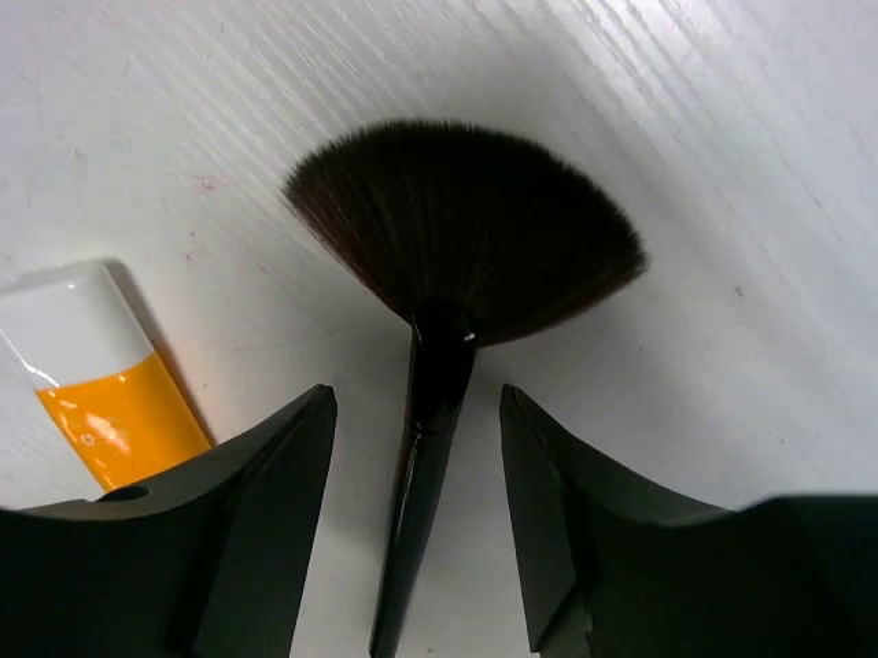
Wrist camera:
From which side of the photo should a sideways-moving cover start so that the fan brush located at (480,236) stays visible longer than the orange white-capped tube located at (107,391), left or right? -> left
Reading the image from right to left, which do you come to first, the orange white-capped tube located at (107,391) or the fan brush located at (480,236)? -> the fan brush
